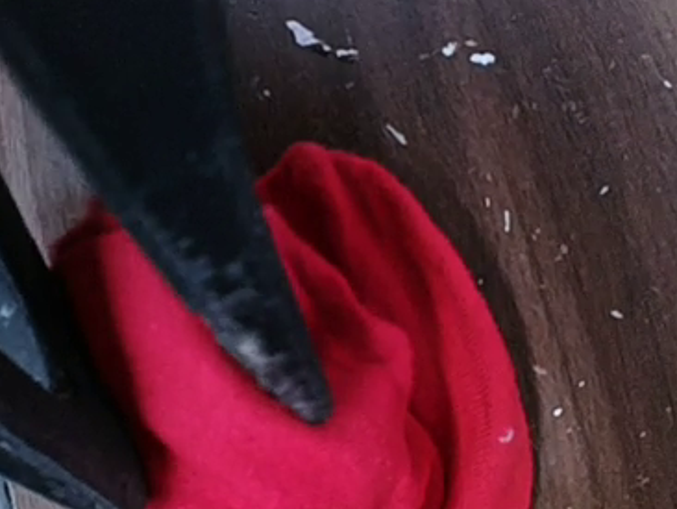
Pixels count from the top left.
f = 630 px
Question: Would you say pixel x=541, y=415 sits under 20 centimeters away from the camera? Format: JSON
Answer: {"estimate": true}

